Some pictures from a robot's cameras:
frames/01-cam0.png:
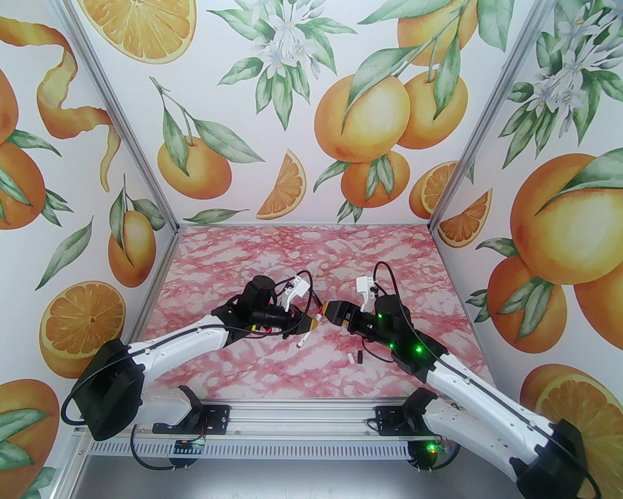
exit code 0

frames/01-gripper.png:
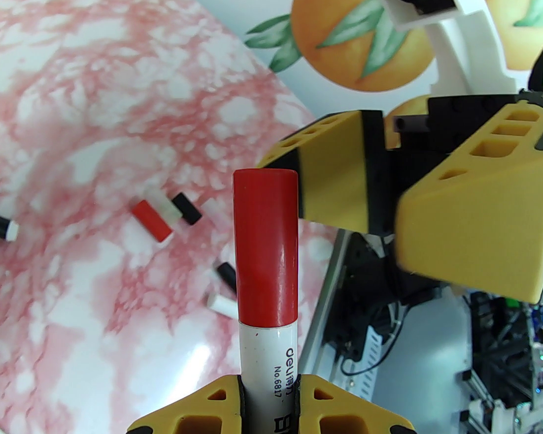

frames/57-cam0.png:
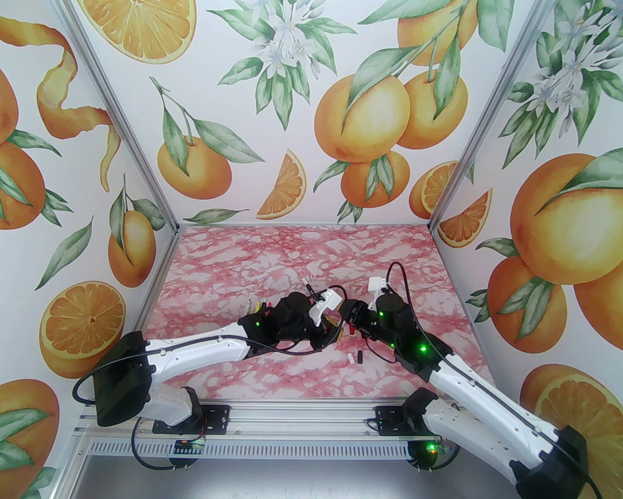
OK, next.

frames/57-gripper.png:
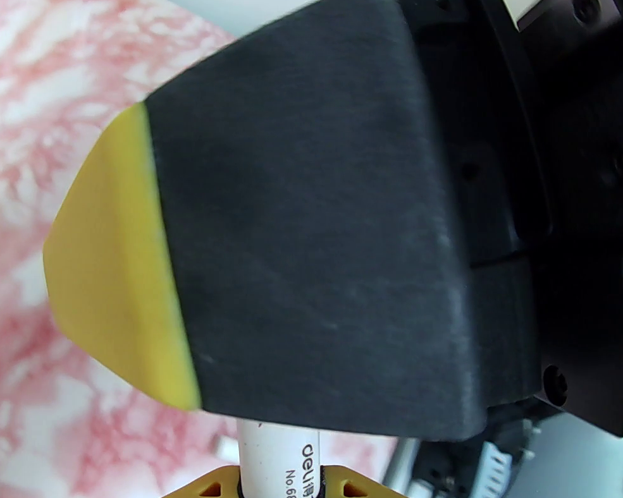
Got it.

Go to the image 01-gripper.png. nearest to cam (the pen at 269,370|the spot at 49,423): The pen at 269,370
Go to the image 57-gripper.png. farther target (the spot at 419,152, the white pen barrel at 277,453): The white pen barrel at 277,453
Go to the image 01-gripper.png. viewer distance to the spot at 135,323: 23 cm
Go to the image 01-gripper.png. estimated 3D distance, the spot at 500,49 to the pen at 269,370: 15 cm
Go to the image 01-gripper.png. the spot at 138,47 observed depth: 36 cm
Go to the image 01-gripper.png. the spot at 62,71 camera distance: 27 cm
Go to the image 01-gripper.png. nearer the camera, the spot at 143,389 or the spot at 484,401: The spot at 143,389
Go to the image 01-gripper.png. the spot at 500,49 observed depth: 10 cm
